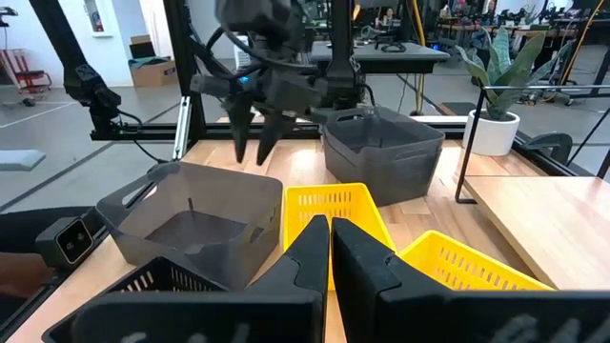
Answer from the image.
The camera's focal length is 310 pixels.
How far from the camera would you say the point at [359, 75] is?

674 mm.

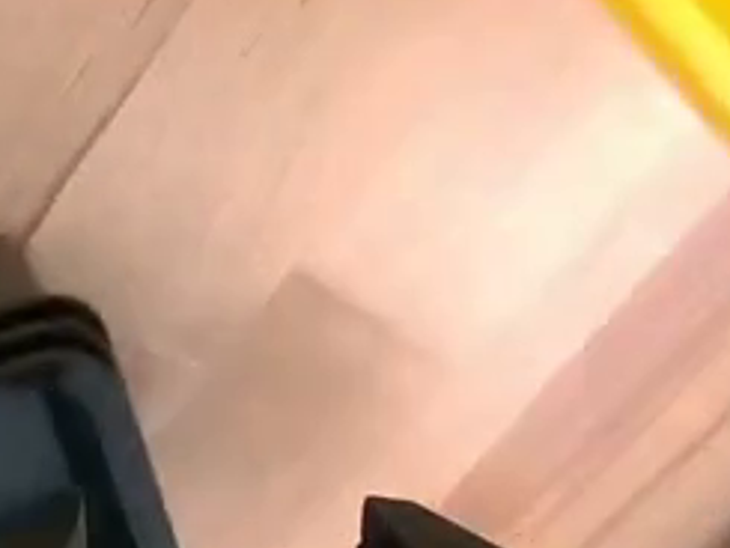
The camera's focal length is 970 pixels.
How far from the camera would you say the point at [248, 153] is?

175 mm.

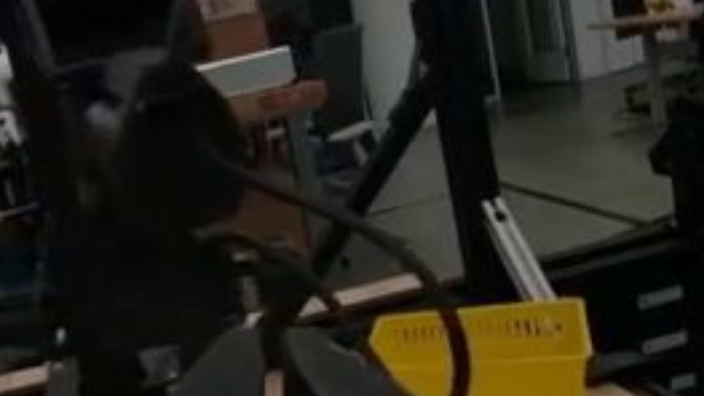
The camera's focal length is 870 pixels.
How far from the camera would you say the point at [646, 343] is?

866 mm.

